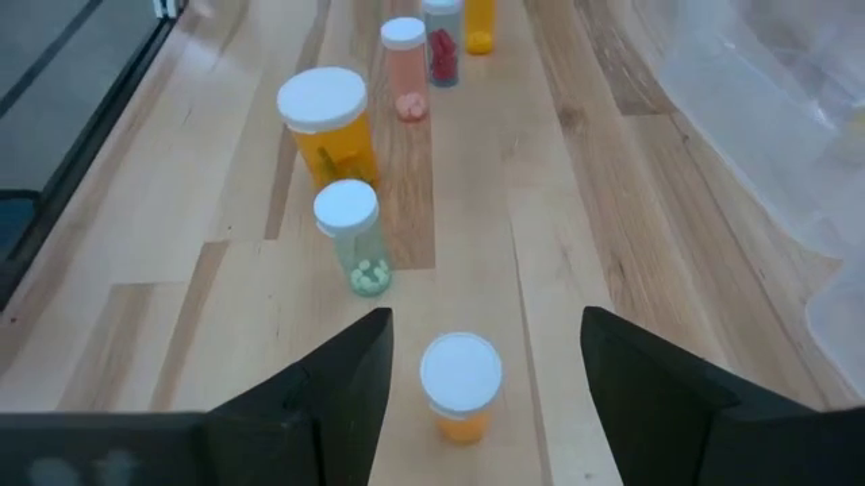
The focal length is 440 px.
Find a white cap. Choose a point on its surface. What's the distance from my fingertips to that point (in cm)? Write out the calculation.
Where the fingertips would meet: pixel (476, 320), depth ≈ 10.9 cm
White cap: pixel (322, 95), depth ≈ 21.8 cm
Forward = object depth − fingertip depth = 21.8 − 10.9 = 10.9 cm
Right of the fingertips ≈ -6.6 cm
Down from the fingertips ≈ -9.4 cm
Distance = √(forward² + right² + down²) = √(10.9² + (-6.6)² + (-9.4)²) = 15.8 cm
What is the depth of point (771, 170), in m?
0.262
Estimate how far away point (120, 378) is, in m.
0.206
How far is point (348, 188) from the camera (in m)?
0.185
